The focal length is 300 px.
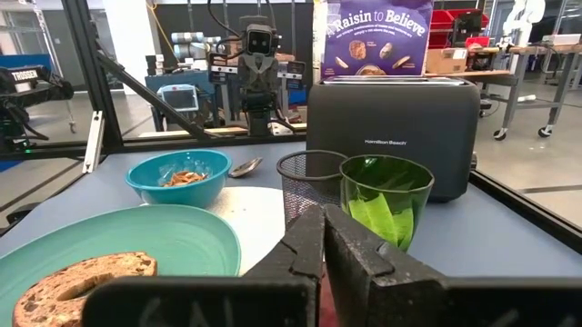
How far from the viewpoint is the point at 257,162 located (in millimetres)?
576

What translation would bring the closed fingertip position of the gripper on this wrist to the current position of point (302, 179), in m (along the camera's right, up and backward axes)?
(0.000, 0.004, -0.204)

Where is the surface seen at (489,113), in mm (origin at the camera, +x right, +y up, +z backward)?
(2839, 743, -4211)

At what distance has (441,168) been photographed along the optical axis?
413 millimetres

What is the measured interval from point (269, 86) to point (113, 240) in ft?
1.17

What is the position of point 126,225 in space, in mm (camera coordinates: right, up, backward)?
(-211, -77, -373)

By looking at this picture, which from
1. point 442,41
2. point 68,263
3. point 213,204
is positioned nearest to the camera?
point 68,263

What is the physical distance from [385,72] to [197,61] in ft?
8.33

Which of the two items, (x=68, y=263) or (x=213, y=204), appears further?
(x=213, y=204)

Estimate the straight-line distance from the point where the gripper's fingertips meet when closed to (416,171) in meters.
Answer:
0.22

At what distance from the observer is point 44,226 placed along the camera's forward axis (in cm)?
42.3

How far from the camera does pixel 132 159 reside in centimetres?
67.5

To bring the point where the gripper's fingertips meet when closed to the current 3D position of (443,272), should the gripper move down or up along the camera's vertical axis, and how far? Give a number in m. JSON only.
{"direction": "down", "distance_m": 0.096}

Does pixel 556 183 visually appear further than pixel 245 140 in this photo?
Yes

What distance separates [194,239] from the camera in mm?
363

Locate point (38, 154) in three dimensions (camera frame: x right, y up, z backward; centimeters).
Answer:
(-62.1, 2.6, -71.4)

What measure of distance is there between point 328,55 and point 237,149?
1.016 ft

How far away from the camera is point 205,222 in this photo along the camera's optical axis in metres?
0.37

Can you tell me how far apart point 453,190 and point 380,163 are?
0.17 meters

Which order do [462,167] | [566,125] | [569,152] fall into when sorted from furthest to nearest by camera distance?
[566,125] > [569,152] > [462,167]

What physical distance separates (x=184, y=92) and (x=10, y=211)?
1.64m

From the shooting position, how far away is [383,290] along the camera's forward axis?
5.3 centimetres

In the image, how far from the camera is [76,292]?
27.9 centimetres

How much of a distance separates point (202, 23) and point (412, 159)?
4.79 metres

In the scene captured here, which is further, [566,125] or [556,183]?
[566,125]

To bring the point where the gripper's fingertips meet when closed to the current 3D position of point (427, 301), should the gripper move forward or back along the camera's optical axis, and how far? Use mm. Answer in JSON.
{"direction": "back", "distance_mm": 71}

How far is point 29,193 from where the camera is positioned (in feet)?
8.33
